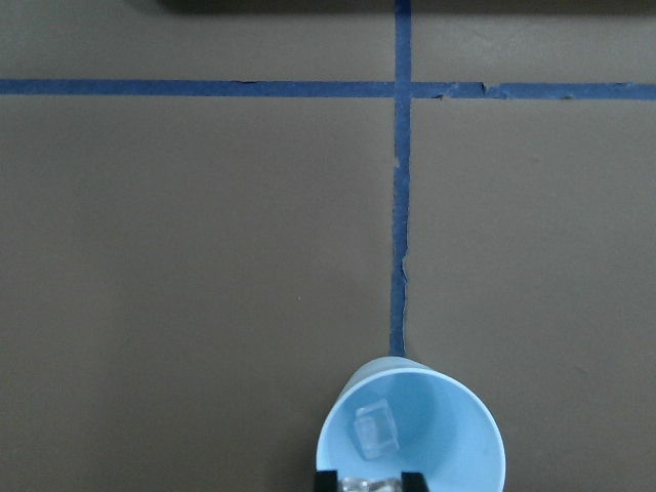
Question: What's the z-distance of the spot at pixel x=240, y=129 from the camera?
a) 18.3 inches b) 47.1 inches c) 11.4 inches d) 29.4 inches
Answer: c

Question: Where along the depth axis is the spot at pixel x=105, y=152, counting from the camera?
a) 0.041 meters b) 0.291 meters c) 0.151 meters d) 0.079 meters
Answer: b

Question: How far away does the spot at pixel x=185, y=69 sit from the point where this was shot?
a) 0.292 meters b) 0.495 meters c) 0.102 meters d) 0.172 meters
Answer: a

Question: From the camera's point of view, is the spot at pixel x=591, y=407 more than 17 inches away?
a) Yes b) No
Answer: b

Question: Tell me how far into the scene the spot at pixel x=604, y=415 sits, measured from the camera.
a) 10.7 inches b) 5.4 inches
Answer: a

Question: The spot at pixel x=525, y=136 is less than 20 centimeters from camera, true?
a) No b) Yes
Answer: a

